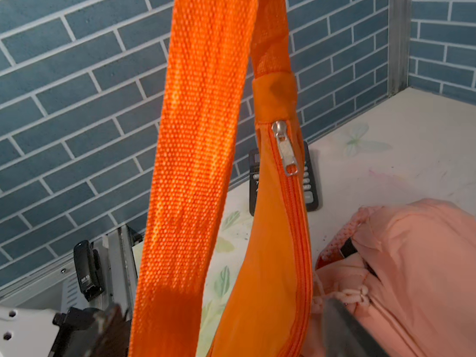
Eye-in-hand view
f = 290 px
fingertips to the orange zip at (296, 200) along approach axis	7.8 cm
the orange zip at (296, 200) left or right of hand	right
